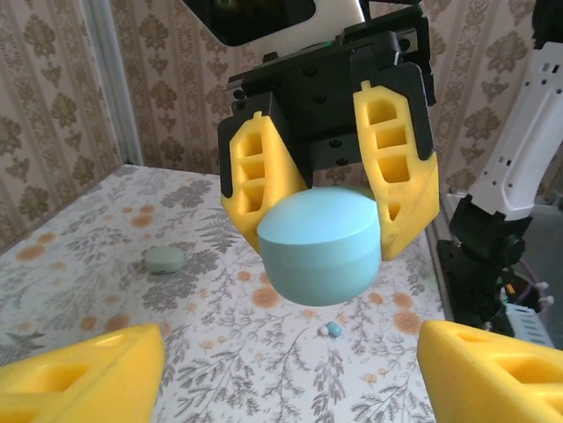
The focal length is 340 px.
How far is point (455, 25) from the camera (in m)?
0.618
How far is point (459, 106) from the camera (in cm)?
68.7
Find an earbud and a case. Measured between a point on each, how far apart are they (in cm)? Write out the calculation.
Earbud: at (332, 329), depth ≈ 44.5 cm
Case: at (321, 242), depth ≈ 9.6 cm
Difference across the image ≈ 15.3 cm
Depth difference = 44.5 − 9.6 = 34.9 cm
Straight-line distance = √(difference across the image² + depth difference²) = √(15.3² + 34.9²) = 38.1 cm
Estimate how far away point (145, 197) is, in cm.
72.2
